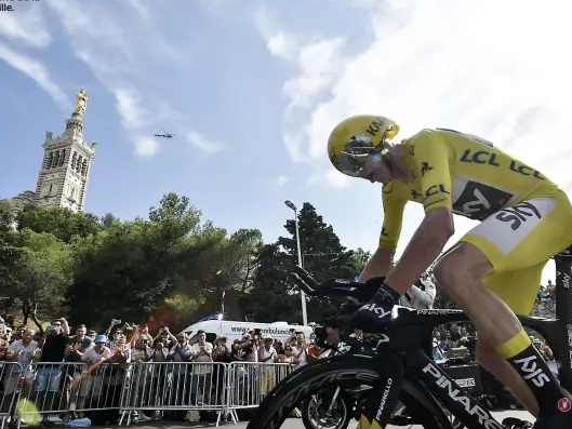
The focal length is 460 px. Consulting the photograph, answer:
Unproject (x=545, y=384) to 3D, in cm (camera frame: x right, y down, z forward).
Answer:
(117, 76, 205)

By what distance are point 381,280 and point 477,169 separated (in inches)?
32.2

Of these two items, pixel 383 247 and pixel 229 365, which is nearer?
pixel 383 247

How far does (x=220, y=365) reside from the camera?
10215 millimetres

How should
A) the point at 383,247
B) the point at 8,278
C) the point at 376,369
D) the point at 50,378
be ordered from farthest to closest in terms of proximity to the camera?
1. the point at 8,278
2. the point at 50,378
3. the point at 383,247
4. the point at 376,369

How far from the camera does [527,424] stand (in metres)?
2.44

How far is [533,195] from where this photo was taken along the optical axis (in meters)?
2.48

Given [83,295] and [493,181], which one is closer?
[493,181]

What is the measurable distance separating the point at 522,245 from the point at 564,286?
57cm

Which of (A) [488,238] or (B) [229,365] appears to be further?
(B) [229,365]

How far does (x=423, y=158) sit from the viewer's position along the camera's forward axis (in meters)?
2.35

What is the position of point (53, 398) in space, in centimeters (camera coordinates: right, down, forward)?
(-441, 350, 910)

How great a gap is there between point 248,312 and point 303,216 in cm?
1368

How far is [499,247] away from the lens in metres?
2.23

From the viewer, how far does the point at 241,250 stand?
52.0 m

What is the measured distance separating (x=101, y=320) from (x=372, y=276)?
151 feet

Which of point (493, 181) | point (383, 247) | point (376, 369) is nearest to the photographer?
point (376, 369)

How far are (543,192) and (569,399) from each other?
106 centimetres

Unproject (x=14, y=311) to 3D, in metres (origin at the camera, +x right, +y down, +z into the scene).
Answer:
(-27.15, 9.76, 48.04)

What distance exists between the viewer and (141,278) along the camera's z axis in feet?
151

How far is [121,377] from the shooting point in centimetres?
981

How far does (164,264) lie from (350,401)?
46376mm

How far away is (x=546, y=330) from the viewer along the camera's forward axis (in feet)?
8.09
